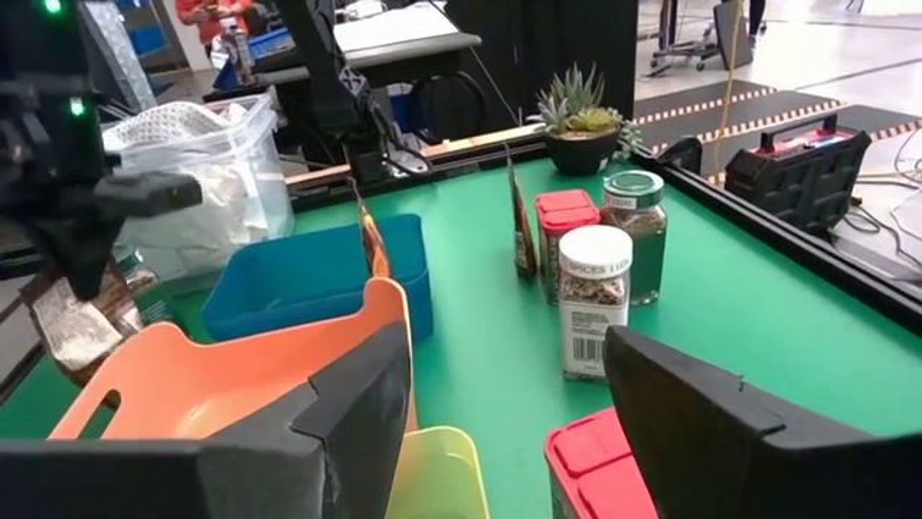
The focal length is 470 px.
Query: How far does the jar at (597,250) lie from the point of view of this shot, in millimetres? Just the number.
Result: 288
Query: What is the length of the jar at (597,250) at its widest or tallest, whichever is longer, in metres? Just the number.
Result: 0.109
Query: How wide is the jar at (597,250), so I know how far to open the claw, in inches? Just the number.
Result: 1.7
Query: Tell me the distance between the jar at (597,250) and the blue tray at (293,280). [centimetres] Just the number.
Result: 32.4
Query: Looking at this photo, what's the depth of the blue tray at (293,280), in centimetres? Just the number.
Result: 48.1
